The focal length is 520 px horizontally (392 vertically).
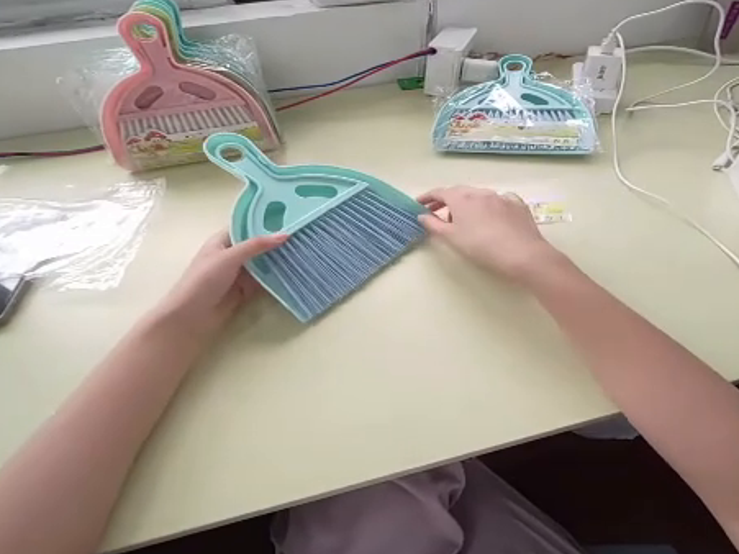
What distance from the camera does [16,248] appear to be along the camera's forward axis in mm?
482

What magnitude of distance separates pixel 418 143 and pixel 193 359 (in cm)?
38.7

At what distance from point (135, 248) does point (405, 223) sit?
9.36 inches

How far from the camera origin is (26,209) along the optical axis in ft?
1.647

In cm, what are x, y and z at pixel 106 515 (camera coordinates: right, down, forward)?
(-14.1, 16.8, 31.2)

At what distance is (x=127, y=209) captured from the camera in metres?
0.499

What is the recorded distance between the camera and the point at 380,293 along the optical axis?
1.384 ft

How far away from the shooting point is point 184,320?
1.164 feet

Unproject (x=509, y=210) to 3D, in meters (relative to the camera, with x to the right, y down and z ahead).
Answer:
(0.106, -0.067, 0.386)

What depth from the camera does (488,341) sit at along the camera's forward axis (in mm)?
423

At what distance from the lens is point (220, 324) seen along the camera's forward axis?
15.75 inches

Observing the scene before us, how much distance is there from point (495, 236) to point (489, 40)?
0.464 metres

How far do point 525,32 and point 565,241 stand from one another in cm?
43.7

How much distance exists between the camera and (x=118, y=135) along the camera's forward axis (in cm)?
52.2

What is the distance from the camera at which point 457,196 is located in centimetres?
39.0

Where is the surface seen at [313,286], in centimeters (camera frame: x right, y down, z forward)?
(-4.2, 0.8, 40.6)
